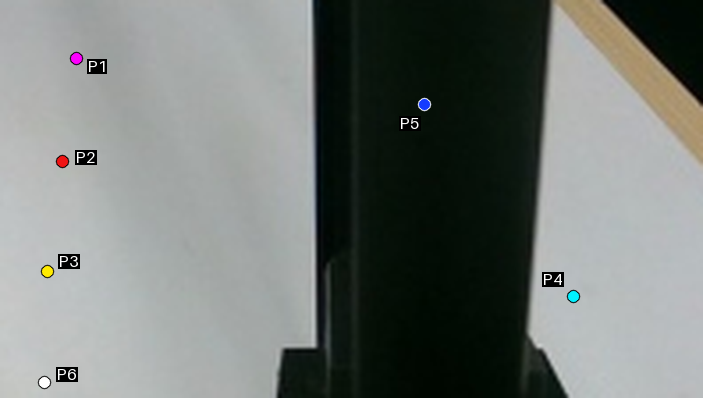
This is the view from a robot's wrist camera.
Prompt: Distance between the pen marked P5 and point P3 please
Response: 19.5 cm

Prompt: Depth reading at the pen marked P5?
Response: 5.4 cm

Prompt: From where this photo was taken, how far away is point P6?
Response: 19.9 cm

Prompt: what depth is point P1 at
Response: 29.6 cm

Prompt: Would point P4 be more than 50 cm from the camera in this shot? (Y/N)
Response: N

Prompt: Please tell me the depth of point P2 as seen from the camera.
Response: 25.6 cm

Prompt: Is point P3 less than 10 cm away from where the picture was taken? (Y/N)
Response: N

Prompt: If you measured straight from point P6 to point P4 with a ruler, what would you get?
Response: 19.8 cm

